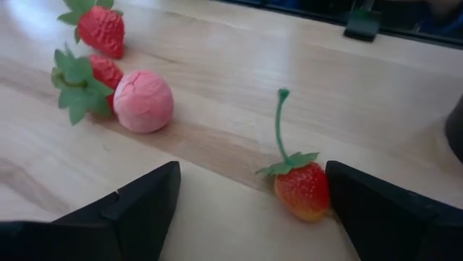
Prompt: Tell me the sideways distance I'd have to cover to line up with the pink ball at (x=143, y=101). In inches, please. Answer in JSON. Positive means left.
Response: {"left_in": 2.2}

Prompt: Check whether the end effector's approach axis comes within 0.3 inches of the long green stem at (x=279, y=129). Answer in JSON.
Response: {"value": false}

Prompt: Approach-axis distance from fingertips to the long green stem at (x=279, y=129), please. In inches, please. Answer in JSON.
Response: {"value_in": 1.3}

